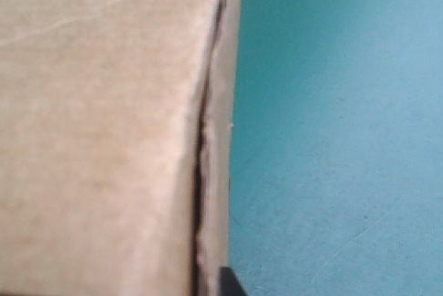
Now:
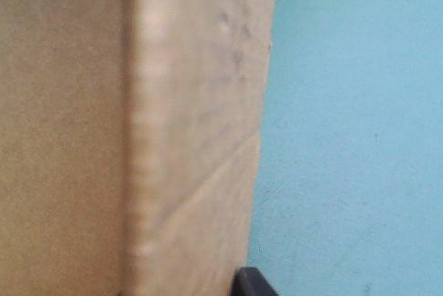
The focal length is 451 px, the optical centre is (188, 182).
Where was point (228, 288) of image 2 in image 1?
moved
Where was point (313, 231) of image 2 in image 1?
out of view
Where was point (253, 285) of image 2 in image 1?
on the gripper
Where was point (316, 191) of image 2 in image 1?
out of view
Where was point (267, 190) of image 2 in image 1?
[368, 216]
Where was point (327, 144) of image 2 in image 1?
out of view
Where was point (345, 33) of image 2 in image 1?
out of view
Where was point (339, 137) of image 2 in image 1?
out of view
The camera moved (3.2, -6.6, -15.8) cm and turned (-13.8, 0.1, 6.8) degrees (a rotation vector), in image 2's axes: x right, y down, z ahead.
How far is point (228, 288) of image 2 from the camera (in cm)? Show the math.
Same point in image 1: it moved, so can't triangulate
Depth ~ 11.0 cm
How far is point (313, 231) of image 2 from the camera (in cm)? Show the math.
Same point in image 1: out of view, so can't triangulate
Depth ~ 41.6 cm
